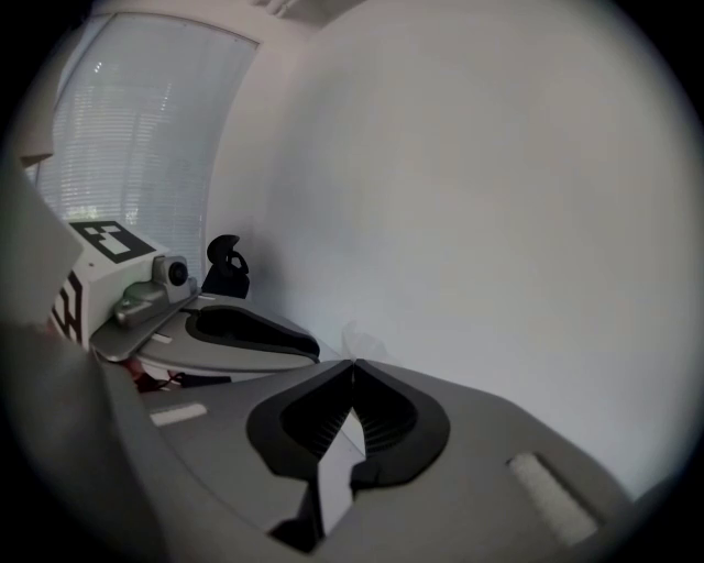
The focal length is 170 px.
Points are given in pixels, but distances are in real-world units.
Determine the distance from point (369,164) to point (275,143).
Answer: 0.750m
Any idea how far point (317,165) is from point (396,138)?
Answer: 0.308m
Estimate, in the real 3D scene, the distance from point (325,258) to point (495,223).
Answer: 0.456m
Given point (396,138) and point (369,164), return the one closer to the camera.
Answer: point (396,138)
